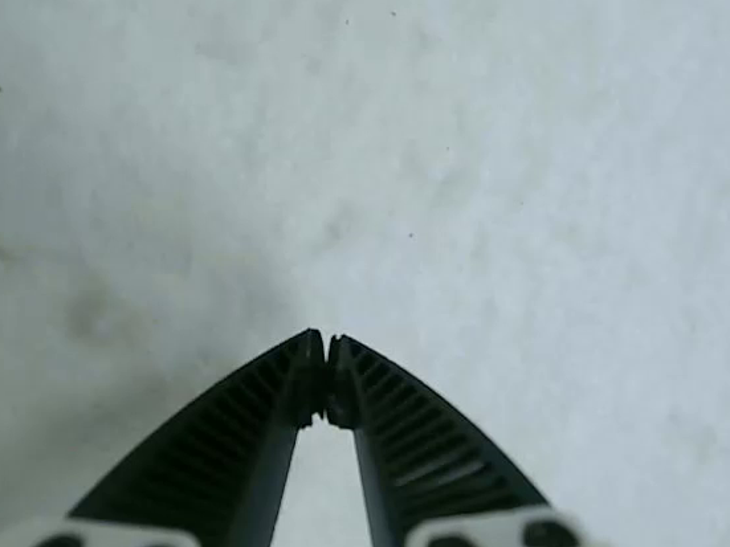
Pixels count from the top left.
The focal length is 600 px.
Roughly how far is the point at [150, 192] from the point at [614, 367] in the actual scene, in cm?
around 14.4 cm
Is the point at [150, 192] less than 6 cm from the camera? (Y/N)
N
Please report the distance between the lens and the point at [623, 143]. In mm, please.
around 196 mm
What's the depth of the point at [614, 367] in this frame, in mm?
around 187 mm
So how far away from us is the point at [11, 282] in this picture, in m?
around 0.126 m
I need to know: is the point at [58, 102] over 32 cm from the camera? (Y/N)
N
